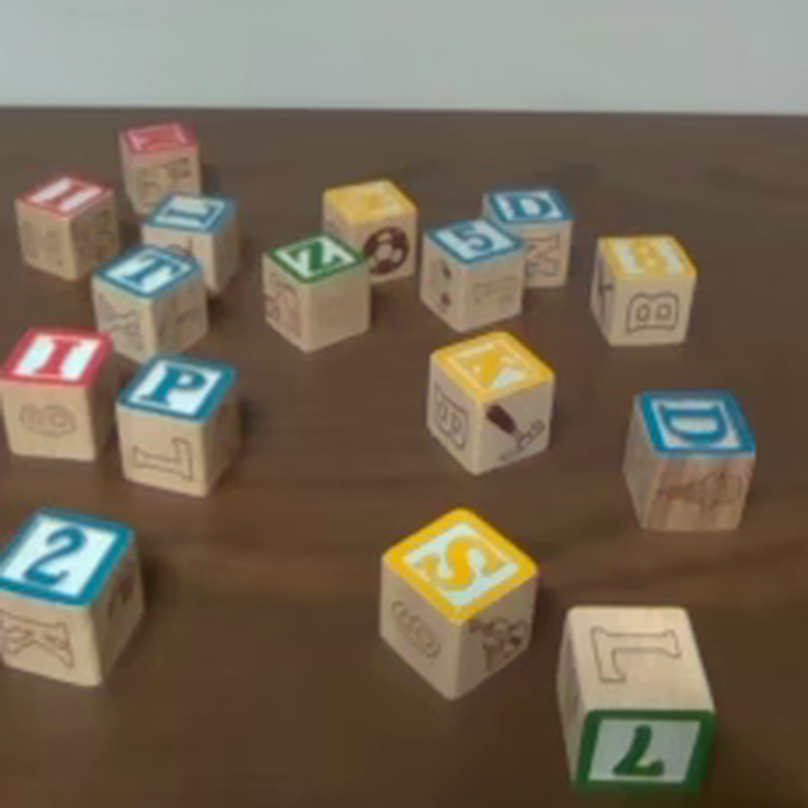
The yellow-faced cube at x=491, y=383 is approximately 1.5 in in width.
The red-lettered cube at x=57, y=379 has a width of 1.4 in.
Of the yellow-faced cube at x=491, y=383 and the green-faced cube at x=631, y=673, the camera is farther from the yellow-faced cube.
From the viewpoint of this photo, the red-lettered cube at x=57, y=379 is 13.9 in away.
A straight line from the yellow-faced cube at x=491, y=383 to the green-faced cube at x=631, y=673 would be 4.4 in long.
